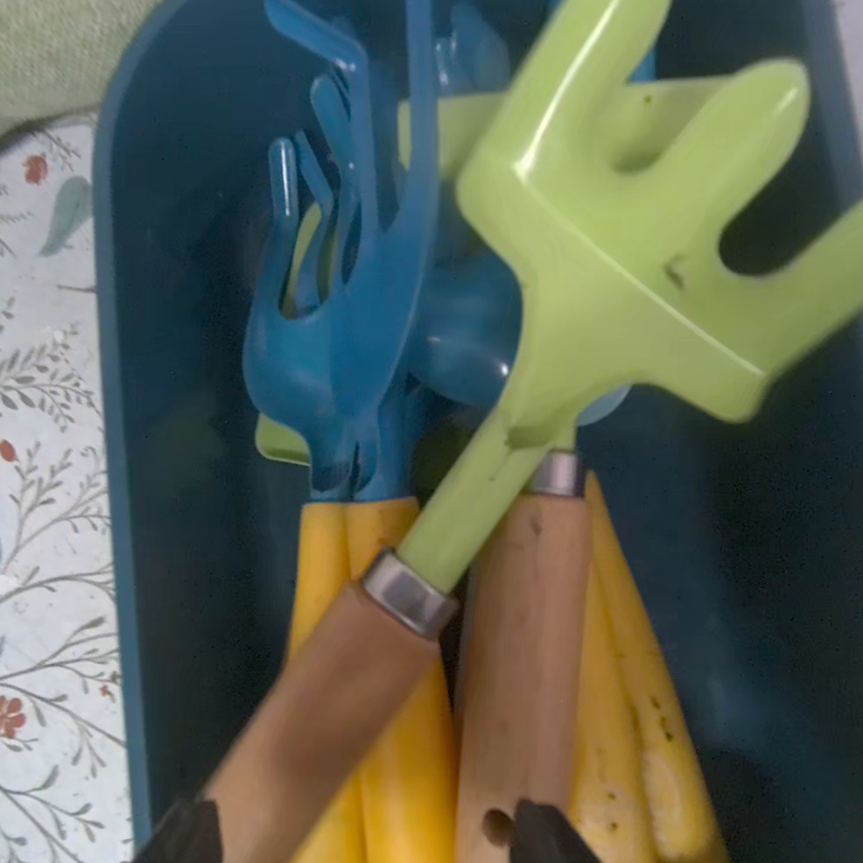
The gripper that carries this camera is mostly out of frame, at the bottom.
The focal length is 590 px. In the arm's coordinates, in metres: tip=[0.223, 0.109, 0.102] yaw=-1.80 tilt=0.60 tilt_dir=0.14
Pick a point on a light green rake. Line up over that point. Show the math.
Light green rake: pixel (620, 218)
Going straight down, the gripper lands at: (409, 759)
Offset right in the image ≈ 0.042 m
Offset up in the image ≈ 0.097 m
Image right, in the arm's axes = (cos(yaw), sin(yaw)) = (cos(-1.80), sin(-1.80)) = (-0.227, -0.974)
Image up, in the arm's axes = (-sin(yaw), cos(yaw)) = (0.974, -0.227)
Move = offset right * image right + offset up * image up = 0.042 * (-0.227, -0.974) + 0.097 * (0.974, -0.227) = (0.085, -0.063) m
New position = tip + move = (0.223, 0.109) + (0.085, -0.063) = (0.308, 0.046) m
Length of the move = sqrt(0.085^2 + (-0.063)^2) = 0.106 m
Lined up already (within 0.02 m)? 0.106 >= 0.02, so no
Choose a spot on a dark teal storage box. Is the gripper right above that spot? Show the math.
Dark teal storage box: pixel (848, 627)
Going straight down, the gripper lands at: (409, 759)
Offset right in the image ≈ 0.092 m
Offset up in the image ≈ 0.030 m
Image right, in the arm's axes = (cos(yaw), sin(yaw)) = (cos(-1.80), sin(-1.80)) = (-0.227, -0.974)
Image up, in the arm's axes = (-sin(yaw), cos(yaw)) = (0.974, -0.227)
Move = offset right * image right + offset up * image up = 0.092 * (-0.227, -0.974) + 0.030 * (0.974, -0.227) = (0.008, -0.096) m
New position = tip + move = (0.223, 0.109) + (0.008, -0.096) = (0.231, 0.013) m
Length of the move = sqrt(0.008^2 + (-0.096)^2) = 0.096 m
Lined up (within 0.02 m)? 0.096 >= 0.02, so no
